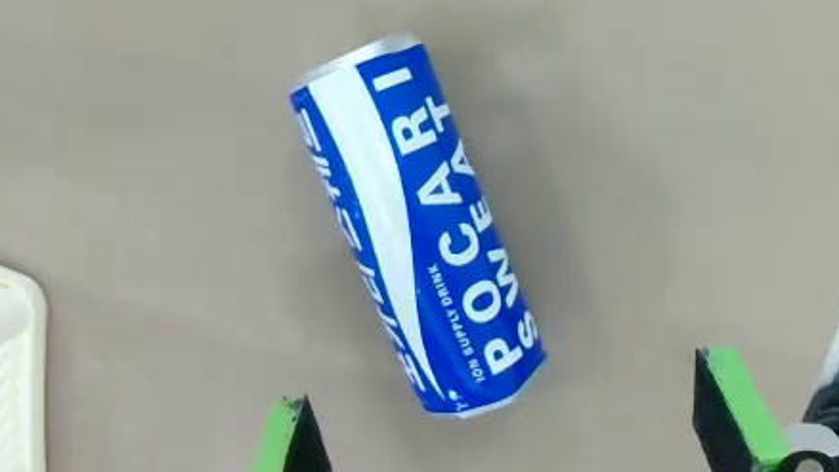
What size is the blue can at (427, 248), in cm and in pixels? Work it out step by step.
True size ≈ 13.3 cm
Edge pixels: (349, 54), (491, 407)
Size in pixels = √((491 - 349)² + (407 - 54)²) = 380 px
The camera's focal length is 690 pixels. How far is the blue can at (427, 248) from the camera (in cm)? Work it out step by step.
Distance from the camera = focal length · true size / size in pixels = 690 · 13.3 / 380 = 24.1 cm
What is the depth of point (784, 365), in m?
0.29
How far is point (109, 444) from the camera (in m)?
0.29
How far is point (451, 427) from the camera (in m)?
0.29
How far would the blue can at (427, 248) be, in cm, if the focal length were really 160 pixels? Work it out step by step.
Distance from the camera = focal length · true size / size in pixels = 160 · 13.3 / 380 = 5.6 cm
